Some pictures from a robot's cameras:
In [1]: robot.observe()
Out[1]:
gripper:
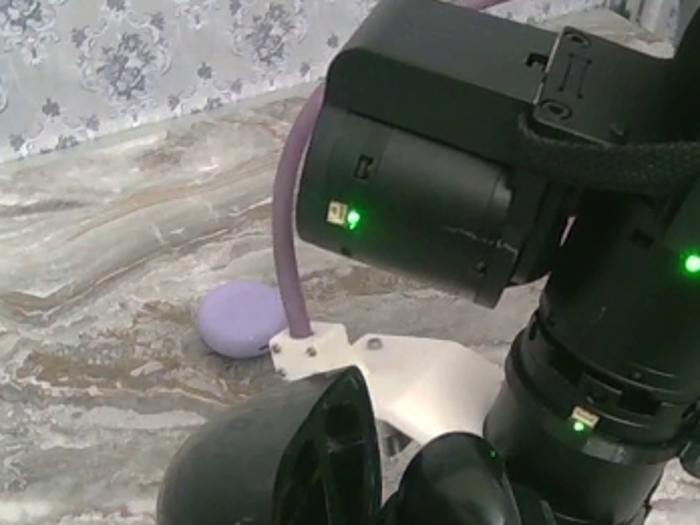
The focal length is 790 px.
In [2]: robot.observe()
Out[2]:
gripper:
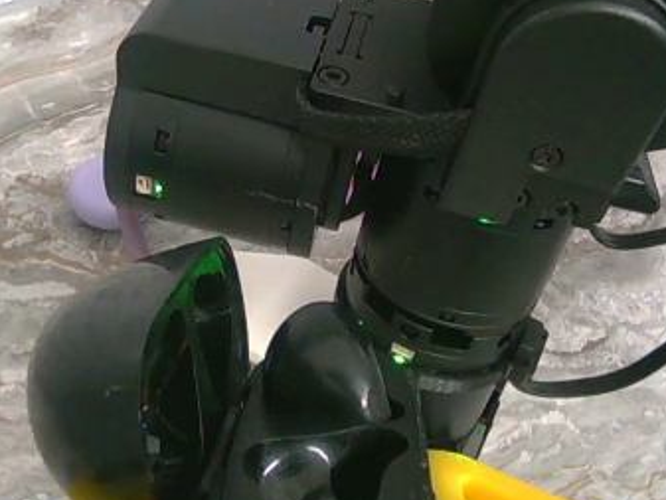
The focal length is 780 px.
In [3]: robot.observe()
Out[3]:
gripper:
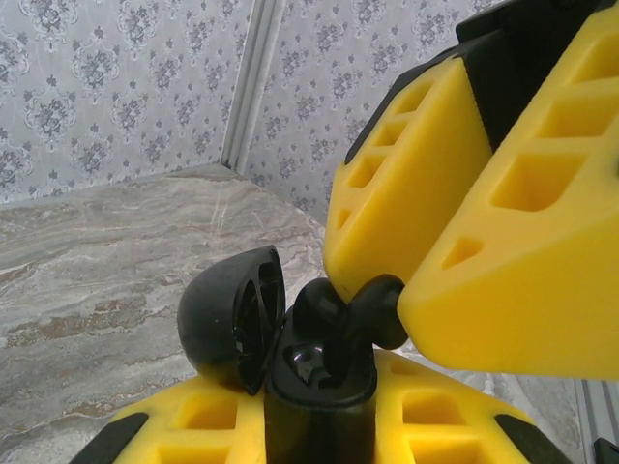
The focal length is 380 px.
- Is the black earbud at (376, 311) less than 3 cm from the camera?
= no
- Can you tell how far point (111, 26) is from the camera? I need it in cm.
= 50.5
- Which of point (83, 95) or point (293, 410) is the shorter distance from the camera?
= point (293, 410)
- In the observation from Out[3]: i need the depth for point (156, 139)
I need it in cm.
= 65.9
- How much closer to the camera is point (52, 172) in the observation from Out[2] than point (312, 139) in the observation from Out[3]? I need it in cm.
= 30.7
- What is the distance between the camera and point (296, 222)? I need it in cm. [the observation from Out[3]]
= 67.1
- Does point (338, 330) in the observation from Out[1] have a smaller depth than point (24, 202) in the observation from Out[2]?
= yes
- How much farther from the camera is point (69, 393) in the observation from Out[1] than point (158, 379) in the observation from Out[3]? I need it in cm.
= 8.1
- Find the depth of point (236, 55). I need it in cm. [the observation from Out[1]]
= 64.6
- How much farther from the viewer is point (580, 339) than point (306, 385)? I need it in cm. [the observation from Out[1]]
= 12.0
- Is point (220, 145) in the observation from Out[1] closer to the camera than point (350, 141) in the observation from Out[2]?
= no
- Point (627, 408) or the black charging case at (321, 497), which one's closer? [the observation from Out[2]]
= black charging case at (321, 497)
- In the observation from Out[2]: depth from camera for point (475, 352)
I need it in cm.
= 22.6
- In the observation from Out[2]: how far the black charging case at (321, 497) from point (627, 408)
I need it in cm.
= 35.9
